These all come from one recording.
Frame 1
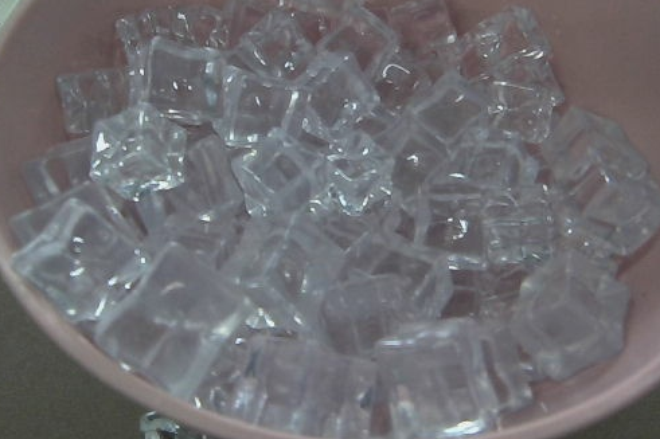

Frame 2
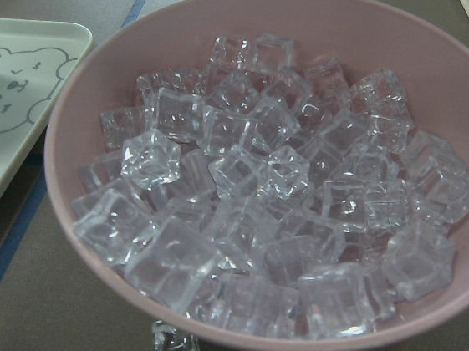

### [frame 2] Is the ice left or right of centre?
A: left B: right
A

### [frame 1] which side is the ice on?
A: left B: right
A

